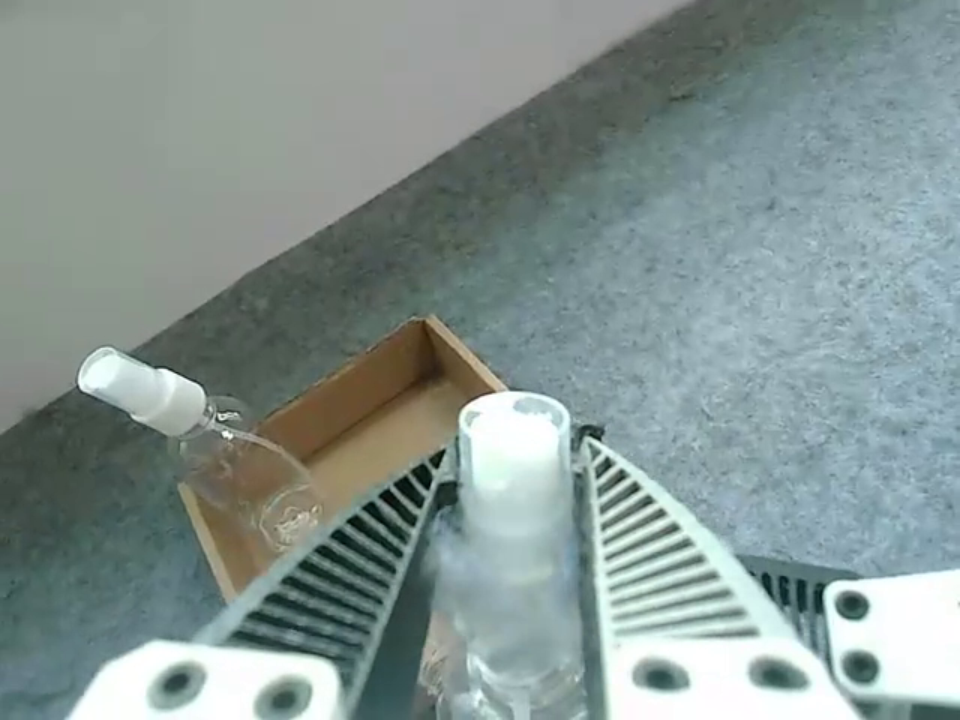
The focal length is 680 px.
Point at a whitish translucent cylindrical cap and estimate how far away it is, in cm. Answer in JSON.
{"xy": [165, 401], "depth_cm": 25.3}
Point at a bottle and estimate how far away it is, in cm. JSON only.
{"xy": [237, 471], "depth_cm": 29.8}
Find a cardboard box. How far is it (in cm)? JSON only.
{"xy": [384, 411], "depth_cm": 38.3}
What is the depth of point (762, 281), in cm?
38.7
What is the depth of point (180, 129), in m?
0.40
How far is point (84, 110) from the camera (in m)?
0.37
